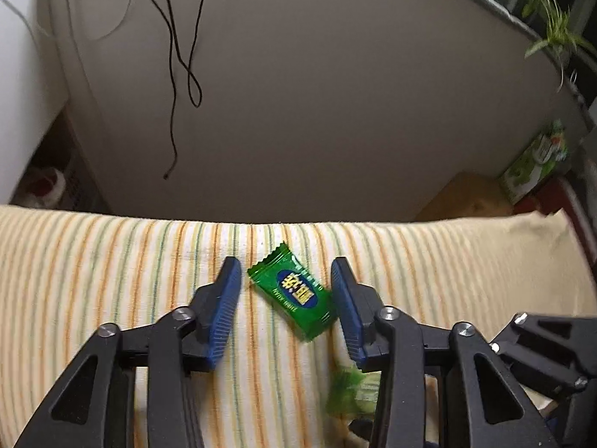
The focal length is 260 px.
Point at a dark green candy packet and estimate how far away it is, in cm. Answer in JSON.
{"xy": [293, 289], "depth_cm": 11.6}
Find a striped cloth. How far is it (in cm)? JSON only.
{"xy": [77, 254], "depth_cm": 10.6}
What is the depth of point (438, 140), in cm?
51.1
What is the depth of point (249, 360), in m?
0.100
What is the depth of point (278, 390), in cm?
9.4
